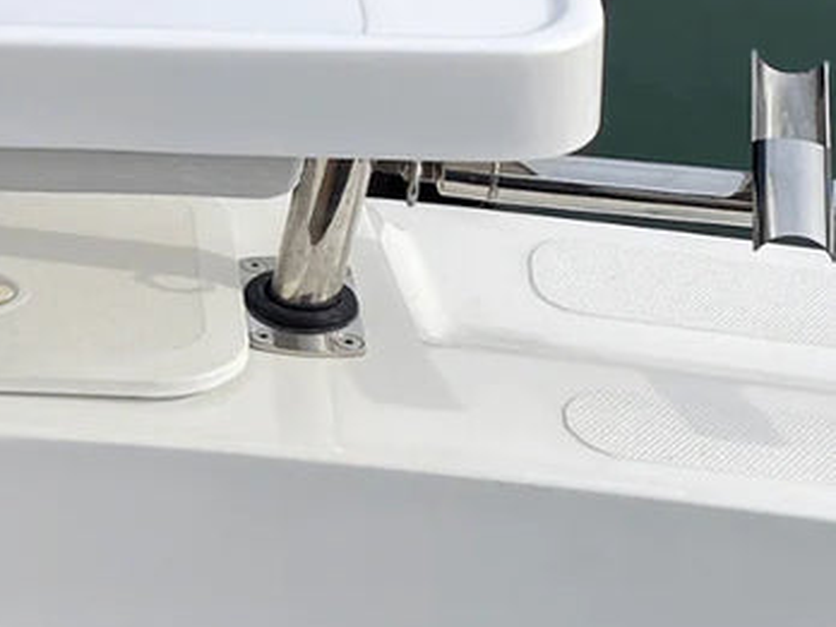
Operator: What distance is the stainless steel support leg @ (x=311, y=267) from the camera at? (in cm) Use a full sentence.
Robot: The distance from the camera to the stainless steel support leg @ (x=311, y=267) is 226.9 cm.
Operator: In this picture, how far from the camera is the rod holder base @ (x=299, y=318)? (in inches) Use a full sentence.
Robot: The range from the camera to the rod holder base @ (x=299, y=318) is 90.0 in.
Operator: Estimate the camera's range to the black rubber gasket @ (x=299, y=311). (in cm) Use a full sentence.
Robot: The distance between the lens and the black rubber gasket @ (x=299, y=311) is 228.9 cm.
